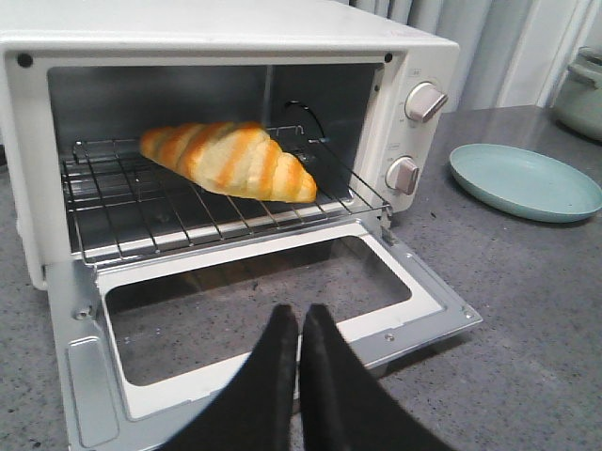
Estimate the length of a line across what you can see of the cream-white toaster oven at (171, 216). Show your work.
Physical span ≈ 35.1 cm
Opposite edges: (18, 229), (412, 196)
Span in pixels = √((412 - 18)² + (229 - 196)²) = 395 px
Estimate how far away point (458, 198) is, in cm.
59.3
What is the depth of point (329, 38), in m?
0.35
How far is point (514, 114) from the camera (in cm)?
93.9
